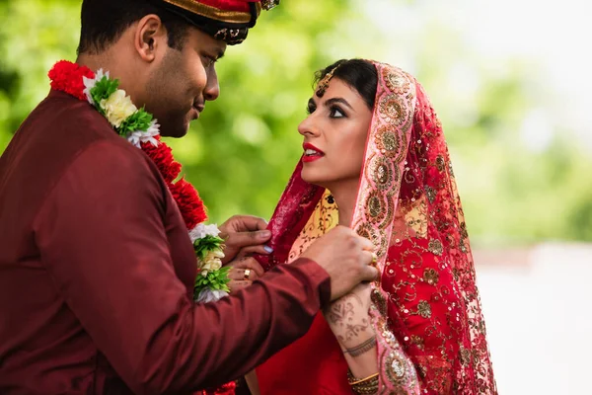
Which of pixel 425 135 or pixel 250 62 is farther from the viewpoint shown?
pixel 250 62

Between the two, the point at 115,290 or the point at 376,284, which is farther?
the point at 376,284

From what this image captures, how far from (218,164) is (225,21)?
23.2 feet

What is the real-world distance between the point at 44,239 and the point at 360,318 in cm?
117

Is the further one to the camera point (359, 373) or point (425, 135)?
point (425, 135)

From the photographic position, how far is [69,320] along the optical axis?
8.14ft

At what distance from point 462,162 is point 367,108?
575 inches

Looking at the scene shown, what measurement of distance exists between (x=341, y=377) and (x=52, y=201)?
165 centimetres

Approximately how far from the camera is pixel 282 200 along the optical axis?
435cm

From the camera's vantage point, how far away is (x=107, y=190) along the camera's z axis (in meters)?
2.34

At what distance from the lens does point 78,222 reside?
2.31 m

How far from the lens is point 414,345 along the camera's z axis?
3479 mm

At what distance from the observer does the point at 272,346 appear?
2531 millimetres

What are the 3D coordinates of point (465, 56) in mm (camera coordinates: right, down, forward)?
(3302, -2743, 16984)

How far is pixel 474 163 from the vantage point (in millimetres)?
18500

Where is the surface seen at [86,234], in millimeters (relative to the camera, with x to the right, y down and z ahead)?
(-554, 98, 2301)

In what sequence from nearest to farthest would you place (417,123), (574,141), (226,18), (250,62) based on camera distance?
(226,18), (417,123), (250,62), (574,141)

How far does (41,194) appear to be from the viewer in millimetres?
2420

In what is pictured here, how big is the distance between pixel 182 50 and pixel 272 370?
1.59m

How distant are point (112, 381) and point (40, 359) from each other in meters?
0.21

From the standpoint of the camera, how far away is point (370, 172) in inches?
143

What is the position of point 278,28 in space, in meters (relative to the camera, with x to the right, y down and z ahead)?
(-0.19, -1.87, 9.62)

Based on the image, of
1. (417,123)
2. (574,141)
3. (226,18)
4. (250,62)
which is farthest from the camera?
(574,141)
